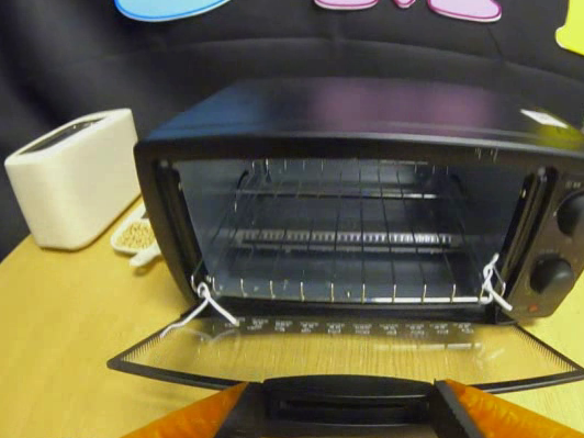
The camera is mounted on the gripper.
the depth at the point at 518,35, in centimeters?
approximately 53.1 cm
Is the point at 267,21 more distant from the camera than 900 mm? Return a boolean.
false
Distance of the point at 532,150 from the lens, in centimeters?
approximately 17.6 cm
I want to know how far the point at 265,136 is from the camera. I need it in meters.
approximately 0.202 m
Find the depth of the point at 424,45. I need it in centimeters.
approximately 57.1 cm
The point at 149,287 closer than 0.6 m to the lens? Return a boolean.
true
